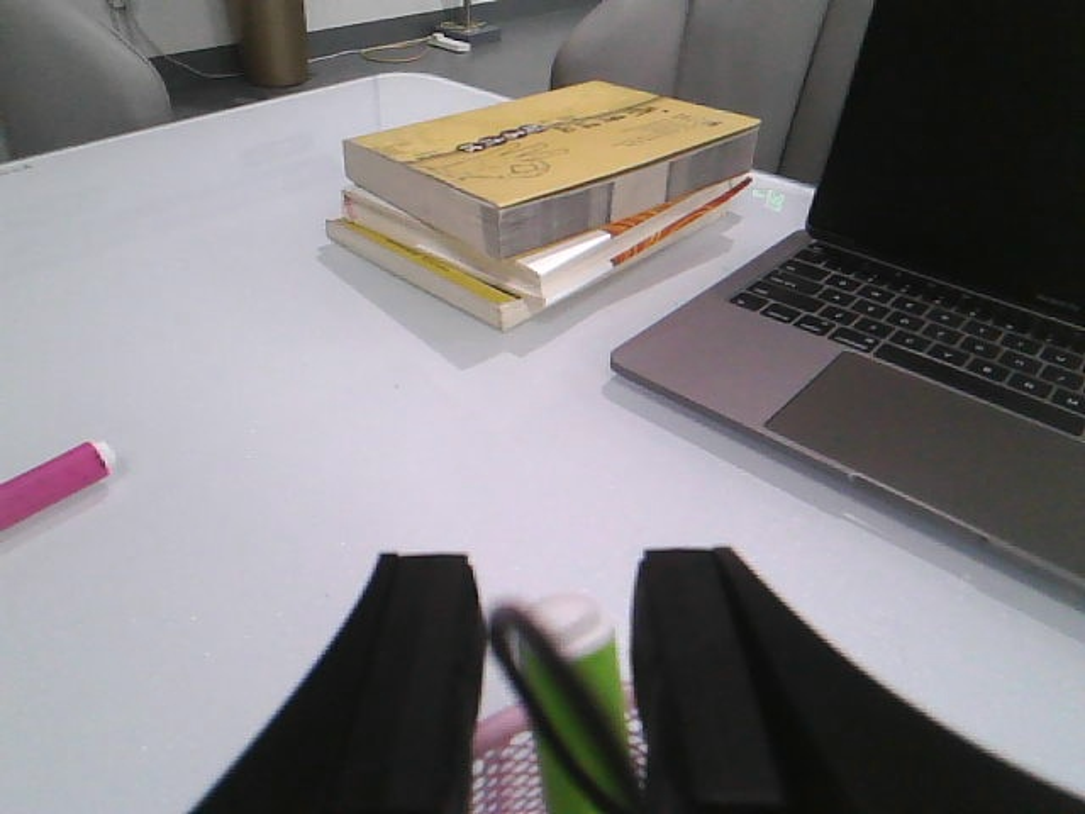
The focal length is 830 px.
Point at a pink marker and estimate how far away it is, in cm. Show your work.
Pixel: (85, 465)
Opposite edges: (42, 463), (61, 499)
Size in the image = √((61 - 42)² + (499 - 463)²) = 41 px
Physical size ≈ 1.5 cm
Depth = focal length · physical size / size in the image = 830 · 1.5 / 41 = 30.4 cm
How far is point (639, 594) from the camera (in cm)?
10.8
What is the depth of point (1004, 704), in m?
0.27
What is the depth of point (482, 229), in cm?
42.3
